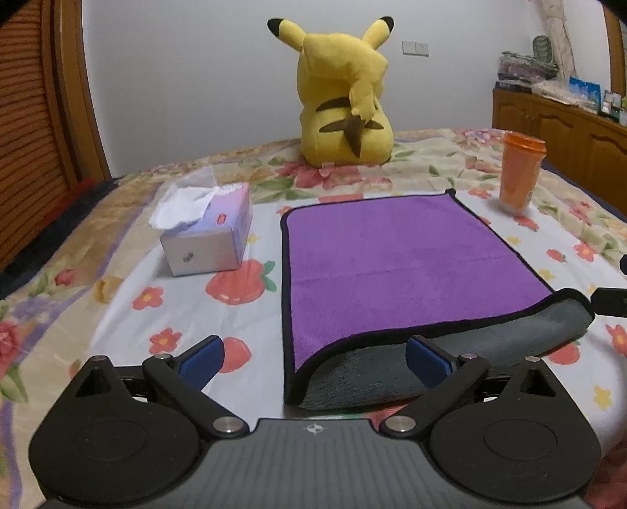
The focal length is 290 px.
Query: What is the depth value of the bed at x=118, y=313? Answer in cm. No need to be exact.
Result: It's roughly 28cm from the lens.
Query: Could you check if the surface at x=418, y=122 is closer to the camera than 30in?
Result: No
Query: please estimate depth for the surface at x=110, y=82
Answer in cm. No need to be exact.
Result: The surface at x=110, y=82 sits about 115cm away.
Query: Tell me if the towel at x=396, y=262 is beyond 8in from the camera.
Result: Yes
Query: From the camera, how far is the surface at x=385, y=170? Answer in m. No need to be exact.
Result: Somewhere near 0.63m.
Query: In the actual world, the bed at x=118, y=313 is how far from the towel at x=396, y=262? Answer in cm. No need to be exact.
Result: Approximately 33cm.
